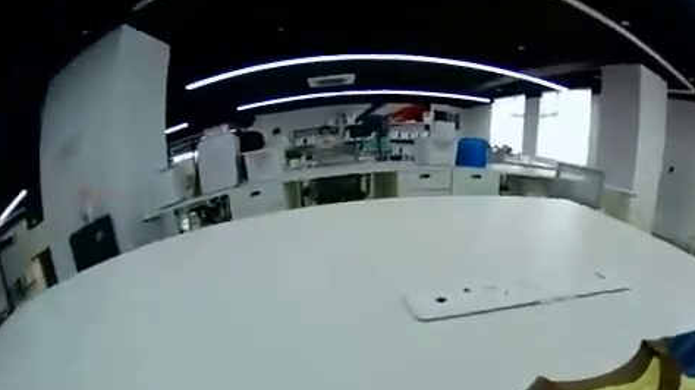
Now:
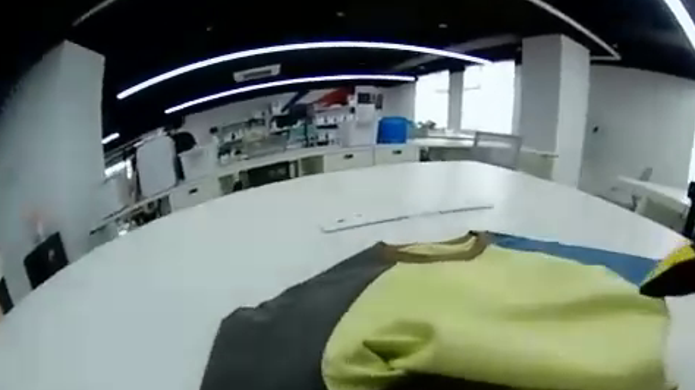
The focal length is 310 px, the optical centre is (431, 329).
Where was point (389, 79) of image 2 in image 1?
[465, 100]
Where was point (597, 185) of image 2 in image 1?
[674, 230]
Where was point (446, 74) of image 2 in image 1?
[522, 98]
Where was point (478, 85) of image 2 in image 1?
[555, 112]
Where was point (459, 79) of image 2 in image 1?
[535, 105]
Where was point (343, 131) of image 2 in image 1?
[420, 148]
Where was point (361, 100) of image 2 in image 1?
[438, 117]
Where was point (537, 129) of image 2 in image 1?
[614, 164]
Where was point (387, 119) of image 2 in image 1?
[467, 140]
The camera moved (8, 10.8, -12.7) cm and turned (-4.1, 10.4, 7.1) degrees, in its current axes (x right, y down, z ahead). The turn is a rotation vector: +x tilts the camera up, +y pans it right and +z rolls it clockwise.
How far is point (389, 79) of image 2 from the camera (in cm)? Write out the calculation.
Match in image 1: (465, 100)
Lens distortion: too large to triangulate
Depth ~ 512.2 cm
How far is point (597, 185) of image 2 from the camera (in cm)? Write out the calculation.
Match in image 1: (674, 230)
Lens distortion: too large to triangulate
Depth ~ 414.7 cm
